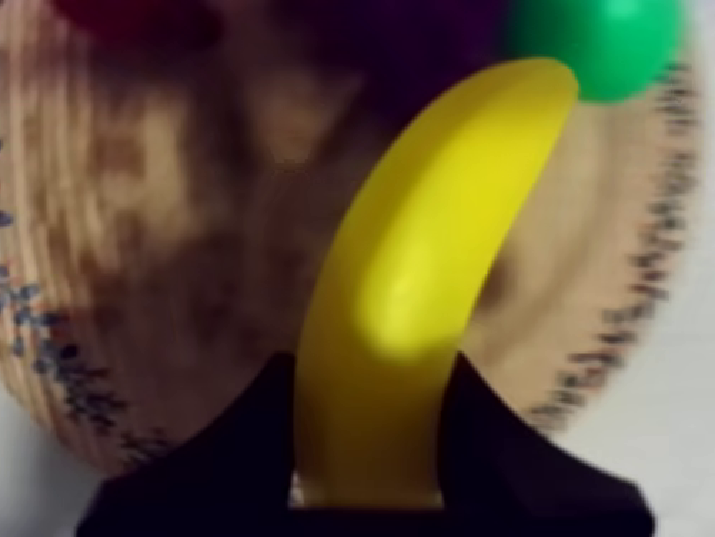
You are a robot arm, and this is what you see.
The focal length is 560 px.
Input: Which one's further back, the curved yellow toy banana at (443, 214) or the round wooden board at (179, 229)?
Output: That's the round wooden board.
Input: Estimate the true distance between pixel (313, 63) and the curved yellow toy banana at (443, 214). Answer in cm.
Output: That's roughly 9.3 cm.
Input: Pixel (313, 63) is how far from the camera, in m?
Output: Maybe 0.170 m.
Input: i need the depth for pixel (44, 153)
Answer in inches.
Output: Roughly 6.0 in.
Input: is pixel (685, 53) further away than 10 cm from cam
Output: yes
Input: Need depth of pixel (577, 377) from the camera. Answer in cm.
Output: About 21.8 cm.
